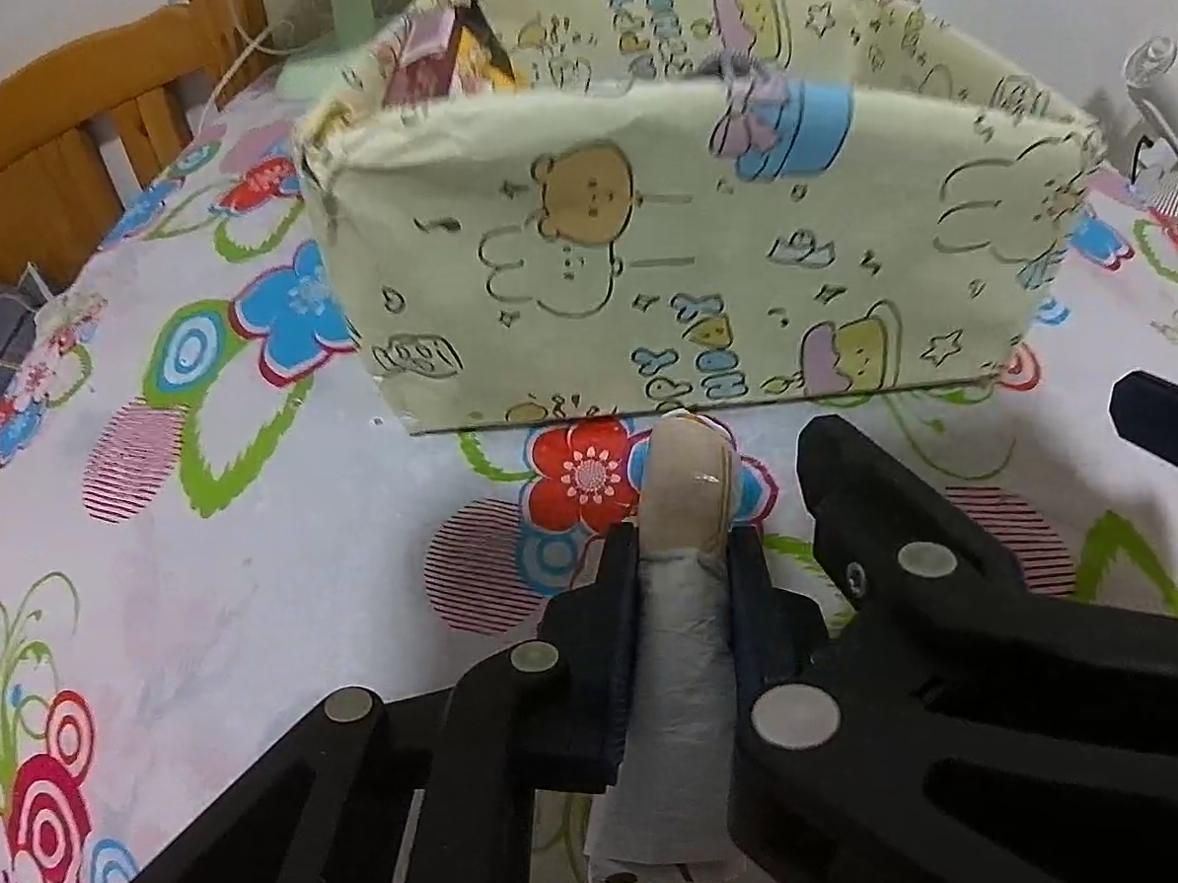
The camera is 14.2 cm above the table.
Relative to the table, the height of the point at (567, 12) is 8.1 cm.
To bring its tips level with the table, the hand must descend 2.0 cm.
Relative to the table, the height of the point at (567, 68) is 5.7 cm.
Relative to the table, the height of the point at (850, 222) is 7.0 cm.
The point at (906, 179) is 8.2 cm above the table.
